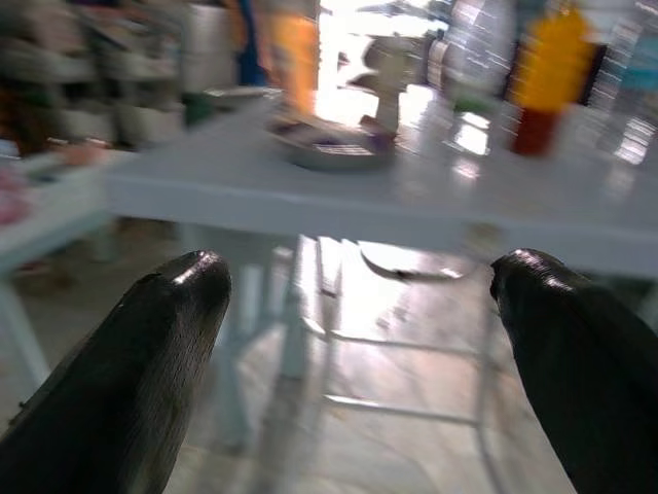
Prompt: camera to the point at x=229, y=181 distance pls
Report lengths in mm. Number only.
Response: 406

Prompt: depth check: the point at x=495, y=29 vs the point at x=375, y=439, which is farther
Response: point at x=375, y=439

Prompt: Between the point at x=169, y=445 and the point at x=207, y=464, what's closest to the camera?
Response: point at x=169, y=445

Prompt: Estimate, in the real 3D scene, the distance from the point at x=495, y=29 to the point at x=375, y=439. Report lengths in mm. Number only.
Response: 865

Prompt: Who's farther from the camera here, the point at x=83, y=219 or the point at x=222, y=192?
Response: point at x=83, y=219

Prompt: Q: distance between the point at x=207, y=464 and the point at x=169, y=445, in mm? Number only.
Response: 975

